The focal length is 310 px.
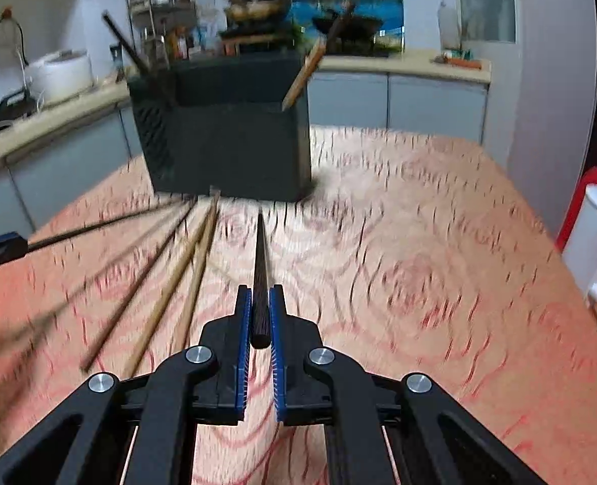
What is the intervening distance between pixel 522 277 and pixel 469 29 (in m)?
1.38

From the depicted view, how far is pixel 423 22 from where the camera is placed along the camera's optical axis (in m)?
1.19

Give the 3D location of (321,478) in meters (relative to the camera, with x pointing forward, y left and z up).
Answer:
(0.131, -0.017, -0.125)

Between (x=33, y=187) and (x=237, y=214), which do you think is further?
(x=33, y=187)

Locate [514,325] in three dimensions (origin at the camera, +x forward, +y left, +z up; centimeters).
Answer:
(19.9, -17.5, -6.8)

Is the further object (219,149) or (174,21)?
(174,21)

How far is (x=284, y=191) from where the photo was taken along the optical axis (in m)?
0.34

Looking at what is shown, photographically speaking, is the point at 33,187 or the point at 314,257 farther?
the point at 33,187

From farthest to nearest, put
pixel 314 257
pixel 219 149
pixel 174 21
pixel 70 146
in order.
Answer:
pixel 174 21
pixel 70 146
pixel 219 149
pixel 314 257

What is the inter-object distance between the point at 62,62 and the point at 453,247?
1.30 meters

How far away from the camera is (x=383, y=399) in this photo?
6.6 cm

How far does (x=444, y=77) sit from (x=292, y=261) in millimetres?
1011

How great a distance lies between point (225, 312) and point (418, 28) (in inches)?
64.85

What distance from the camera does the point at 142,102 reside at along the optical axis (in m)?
0.32

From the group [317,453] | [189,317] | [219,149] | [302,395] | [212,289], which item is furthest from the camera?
[219,149]

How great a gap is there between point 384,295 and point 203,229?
0.19 m

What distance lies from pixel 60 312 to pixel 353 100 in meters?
1.11

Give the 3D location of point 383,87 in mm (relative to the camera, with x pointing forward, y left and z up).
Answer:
(995, -318, 544)

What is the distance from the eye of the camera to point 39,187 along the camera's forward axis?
586 millimetres

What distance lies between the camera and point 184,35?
4.266 feet

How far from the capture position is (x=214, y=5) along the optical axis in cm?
135.5

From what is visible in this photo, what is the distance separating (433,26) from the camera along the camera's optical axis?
1190 millimetres

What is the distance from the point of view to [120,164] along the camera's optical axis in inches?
34.28
